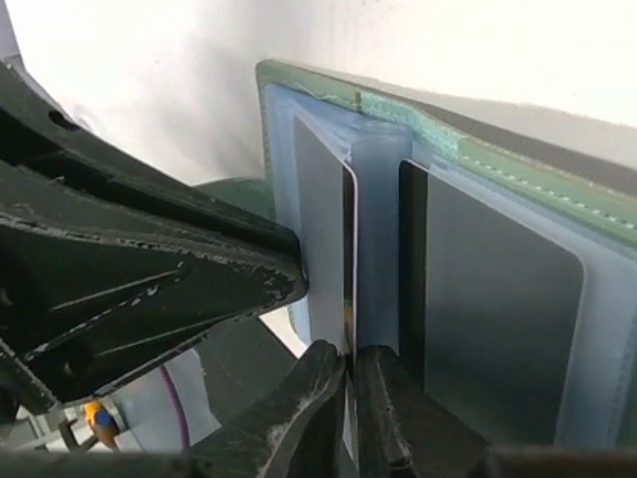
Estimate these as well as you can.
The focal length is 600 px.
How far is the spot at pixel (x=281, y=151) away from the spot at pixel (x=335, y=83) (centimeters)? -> 3.4 cm.
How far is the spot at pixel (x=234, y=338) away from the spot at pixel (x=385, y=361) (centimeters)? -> 20.1 cm.
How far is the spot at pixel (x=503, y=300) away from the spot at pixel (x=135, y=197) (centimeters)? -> 10.7 cm.
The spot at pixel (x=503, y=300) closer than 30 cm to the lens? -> Yes.
